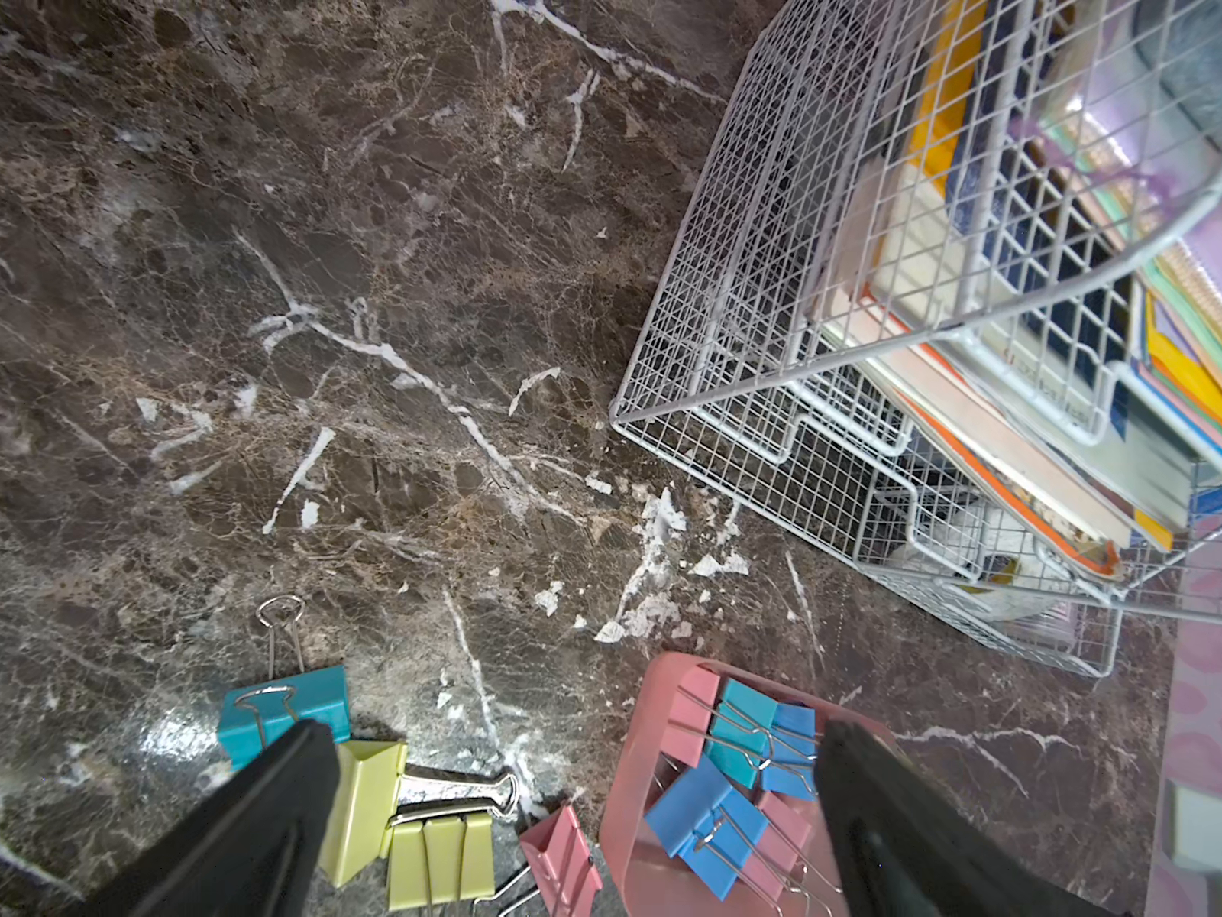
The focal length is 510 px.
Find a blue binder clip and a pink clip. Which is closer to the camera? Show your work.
Blue binder clip: at (263, 708), depth: about 22.6 cm
Pink clip: at (554, 845), depth: about 27.3 cm
Comparison: 22.6 < 27.3
Closer: blue binder clip
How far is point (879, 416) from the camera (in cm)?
19.6
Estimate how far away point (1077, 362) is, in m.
0.150
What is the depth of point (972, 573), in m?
0.297
